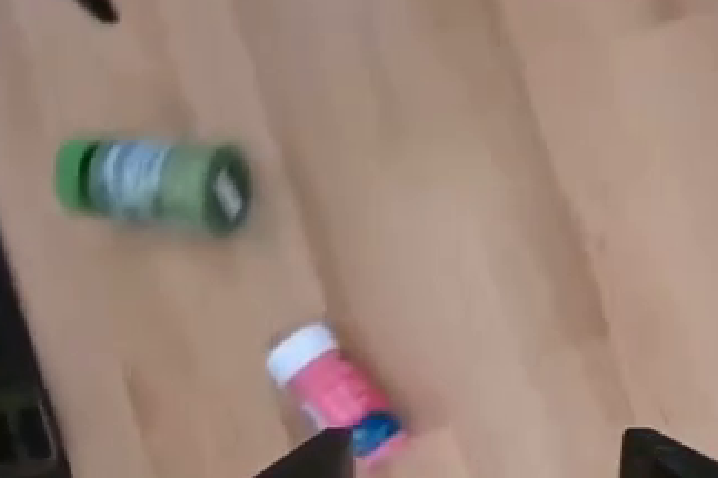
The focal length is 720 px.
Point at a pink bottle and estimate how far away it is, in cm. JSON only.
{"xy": [327, 392], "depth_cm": 36.1}
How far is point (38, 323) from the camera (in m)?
0.45
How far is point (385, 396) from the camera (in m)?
0.39
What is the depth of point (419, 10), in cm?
38.1
